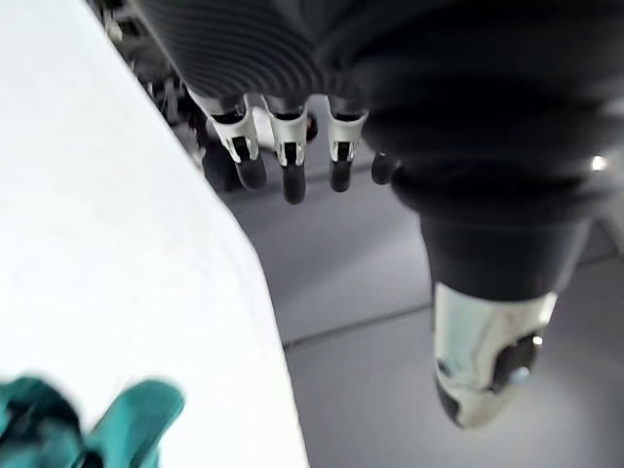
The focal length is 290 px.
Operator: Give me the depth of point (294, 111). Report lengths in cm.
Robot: about 13.0 centimetres
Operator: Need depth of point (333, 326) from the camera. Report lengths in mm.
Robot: about 1150 millimetres
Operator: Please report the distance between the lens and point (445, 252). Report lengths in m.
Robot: about 0.078 metres
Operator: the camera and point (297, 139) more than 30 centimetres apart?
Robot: nope
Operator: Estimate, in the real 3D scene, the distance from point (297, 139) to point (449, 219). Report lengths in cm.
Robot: about 11.5 centimetres
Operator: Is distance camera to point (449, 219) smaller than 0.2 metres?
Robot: yep
